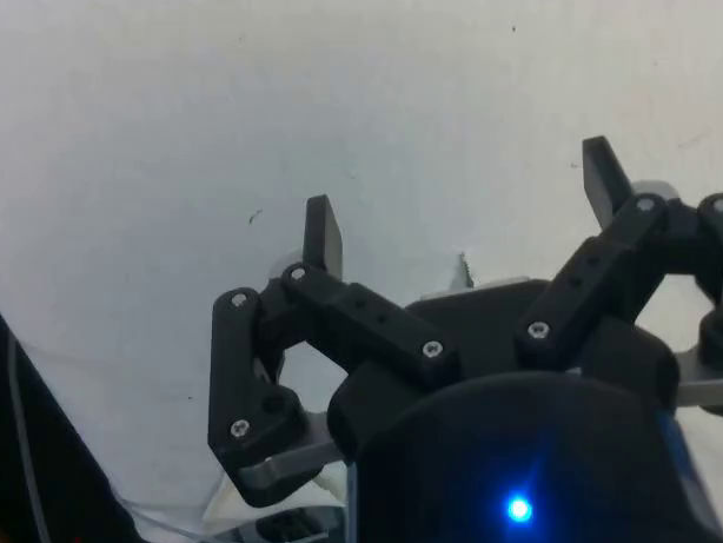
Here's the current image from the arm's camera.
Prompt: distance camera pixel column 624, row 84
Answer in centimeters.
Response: 45 cm

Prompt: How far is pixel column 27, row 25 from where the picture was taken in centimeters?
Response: 44 cm

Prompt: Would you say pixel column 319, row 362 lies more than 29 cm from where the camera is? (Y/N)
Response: Y

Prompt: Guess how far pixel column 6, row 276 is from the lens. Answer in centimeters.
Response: 56 cm

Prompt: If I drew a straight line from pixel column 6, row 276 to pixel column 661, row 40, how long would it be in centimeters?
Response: 49 cm

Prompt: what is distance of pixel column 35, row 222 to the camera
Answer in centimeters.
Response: 53 cm

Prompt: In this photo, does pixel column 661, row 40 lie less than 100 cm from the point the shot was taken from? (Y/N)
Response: Y

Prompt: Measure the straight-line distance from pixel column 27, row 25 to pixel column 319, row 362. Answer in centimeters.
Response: 33 cm

